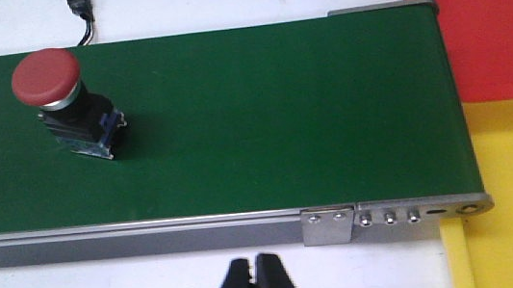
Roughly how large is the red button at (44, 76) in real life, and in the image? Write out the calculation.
Real size ~ 3.6 cm
Edges: (13, 87), (78, 65)
Size in pixels = sqrt((78 - 13)**2 + (87 - 65)**2) = 69 px
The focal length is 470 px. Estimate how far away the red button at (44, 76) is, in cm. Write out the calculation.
Distance from the camera = focal length * real size / size in pixels = 470 * 3.6 / 69 = 24.5 cm
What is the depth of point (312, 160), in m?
0.30
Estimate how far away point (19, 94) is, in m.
0.26
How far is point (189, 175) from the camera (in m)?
0.31
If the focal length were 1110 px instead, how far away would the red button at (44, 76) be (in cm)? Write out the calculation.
Distance from the camera = focal length * real size / size in pixels = 1110 * 3.6 / 69 = 57.9 cm
